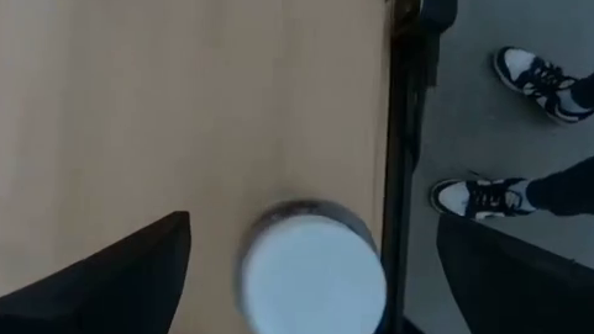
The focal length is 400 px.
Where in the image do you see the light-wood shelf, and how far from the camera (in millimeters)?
(135, 100), 244 millimeters

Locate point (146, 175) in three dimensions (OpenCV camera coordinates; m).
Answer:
(-0.093, 0.005, 0.244)

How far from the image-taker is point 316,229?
145mm

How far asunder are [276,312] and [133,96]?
0.17m

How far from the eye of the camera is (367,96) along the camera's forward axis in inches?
10.30

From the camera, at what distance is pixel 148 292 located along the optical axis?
78 millimetres

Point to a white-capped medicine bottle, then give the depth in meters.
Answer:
(314, 287), 0.145 meters

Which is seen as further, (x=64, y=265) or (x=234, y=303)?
(x=64, y=265)

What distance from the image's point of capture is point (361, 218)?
25.7 cm

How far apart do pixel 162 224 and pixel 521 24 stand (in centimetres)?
116.3

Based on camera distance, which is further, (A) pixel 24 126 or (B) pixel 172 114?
(A) pixel 24 126

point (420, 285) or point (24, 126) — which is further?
point (420, 285)

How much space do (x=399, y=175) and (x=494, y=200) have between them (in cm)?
76.8

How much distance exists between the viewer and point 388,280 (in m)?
0.29

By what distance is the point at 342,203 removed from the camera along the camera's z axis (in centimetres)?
25.8

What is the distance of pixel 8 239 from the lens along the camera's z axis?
0.28 m

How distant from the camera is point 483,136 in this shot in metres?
1.00

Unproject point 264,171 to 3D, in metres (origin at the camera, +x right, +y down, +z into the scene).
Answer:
(-0.020, 0.003, 0.253)

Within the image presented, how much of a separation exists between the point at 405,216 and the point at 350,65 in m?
0.11
